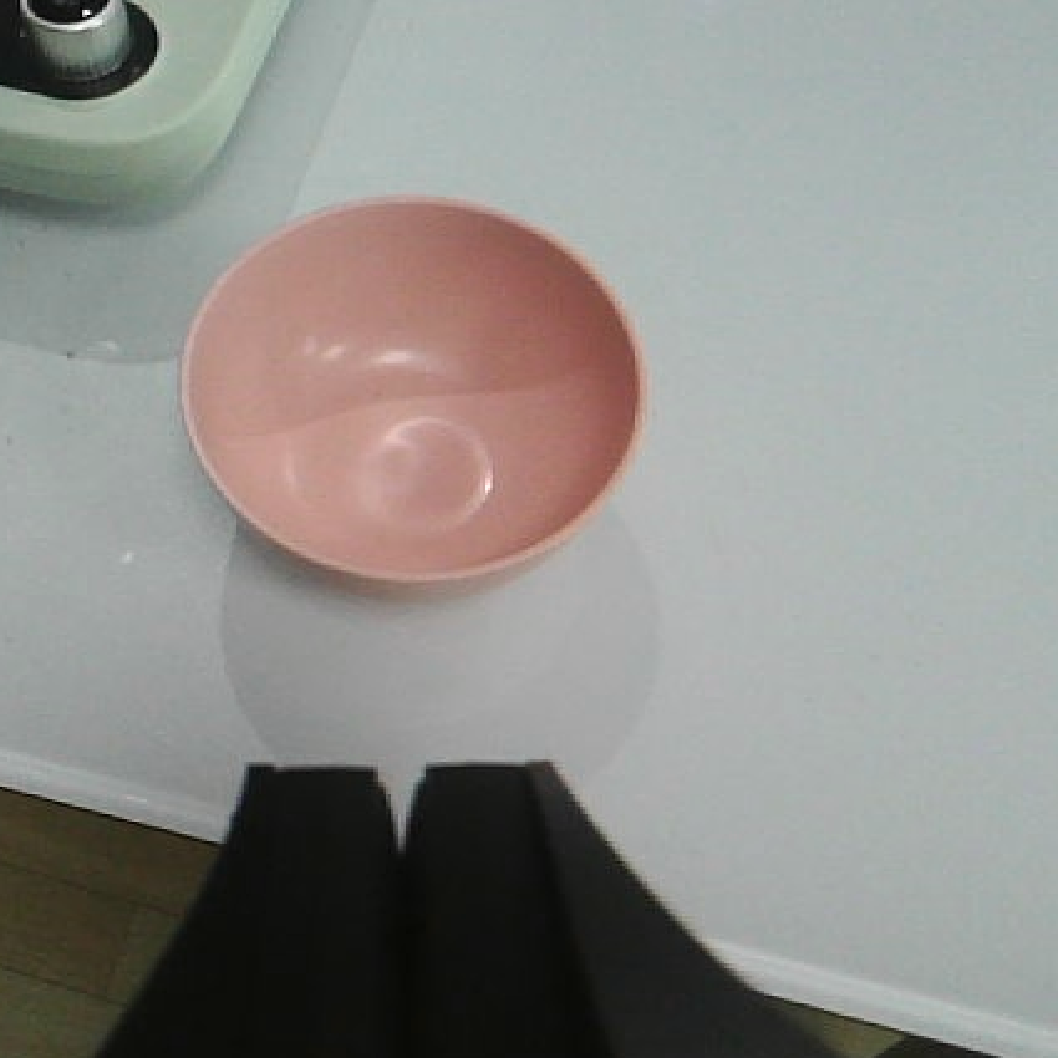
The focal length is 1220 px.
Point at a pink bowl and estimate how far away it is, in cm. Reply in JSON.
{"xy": [411, 374], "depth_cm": 41.5}
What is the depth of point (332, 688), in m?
0.37
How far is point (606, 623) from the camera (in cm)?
38.2
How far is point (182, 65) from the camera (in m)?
0.41
